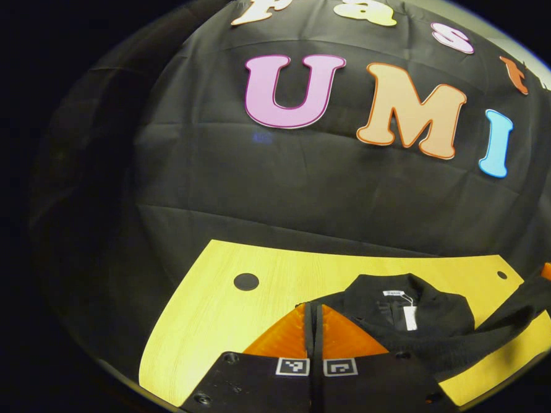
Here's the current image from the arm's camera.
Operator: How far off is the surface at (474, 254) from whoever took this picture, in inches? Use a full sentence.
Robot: The distance from the camera to the surface at (474, 254) is 17.5 inches.
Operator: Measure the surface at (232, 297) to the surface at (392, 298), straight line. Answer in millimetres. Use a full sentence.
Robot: The distance from the surface at (232, 297) to the surface at (392, 298) is 313 millimetres.
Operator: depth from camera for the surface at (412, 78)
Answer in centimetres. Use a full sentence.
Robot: From the viewpoint of this photo, the surface at (412, 78) is 34.8 centimetres away.
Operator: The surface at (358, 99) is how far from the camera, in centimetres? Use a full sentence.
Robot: From where the picture was taken, the surface at (358, 99) is about 44.3 centimetres away.
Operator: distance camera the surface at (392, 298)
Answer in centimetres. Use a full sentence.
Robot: The distance between the lens and the surface at (392, 298) is 29.2 centimetres.
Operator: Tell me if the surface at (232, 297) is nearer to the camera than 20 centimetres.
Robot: nope
